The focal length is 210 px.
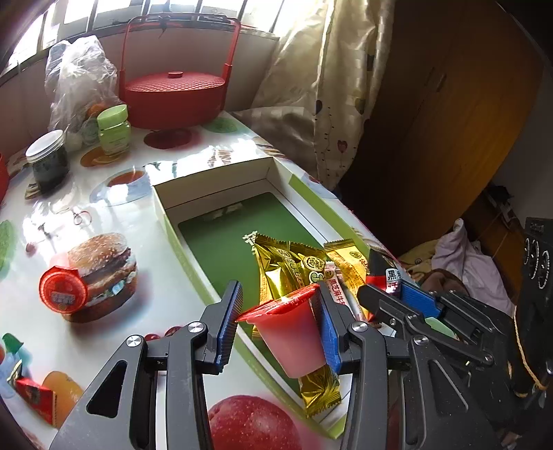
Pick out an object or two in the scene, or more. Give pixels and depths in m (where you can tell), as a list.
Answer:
- dark jar (47, 161)
- red jelly cup (290, 339): 0.094 m
- plastic bag (80, 80)
- small red wrapped candy (33, 395)
- green-lined box (221, 239): 0.196 m
- red lidded basket (173, 93): 0.263 m

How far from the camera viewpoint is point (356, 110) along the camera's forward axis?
52.4 centimetres

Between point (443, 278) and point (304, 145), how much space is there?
0.691 m

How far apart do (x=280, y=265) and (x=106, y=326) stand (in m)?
0.148

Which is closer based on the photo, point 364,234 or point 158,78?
point 364,234

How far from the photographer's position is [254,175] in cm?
25.0

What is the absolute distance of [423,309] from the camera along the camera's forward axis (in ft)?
0.406

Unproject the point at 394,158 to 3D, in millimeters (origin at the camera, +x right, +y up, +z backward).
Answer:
(501, 310, -748)

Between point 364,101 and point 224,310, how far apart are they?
0.661 m

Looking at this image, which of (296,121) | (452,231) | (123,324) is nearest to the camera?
(123,324)

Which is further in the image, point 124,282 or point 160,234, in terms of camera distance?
point 160,234

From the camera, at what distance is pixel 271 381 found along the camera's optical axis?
0.106 m

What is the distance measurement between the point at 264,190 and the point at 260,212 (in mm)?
38

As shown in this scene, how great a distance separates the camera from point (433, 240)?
2.436 feet

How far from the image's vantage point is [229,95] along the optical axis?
1.818 feet

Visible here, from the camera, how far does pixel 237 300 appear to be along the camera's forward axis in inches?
4.16

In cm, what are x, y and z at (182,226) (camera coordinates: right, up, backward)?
(-8.8, 0.6, -19.0)

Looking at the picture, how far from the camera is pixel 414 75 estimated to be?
1.576 ft
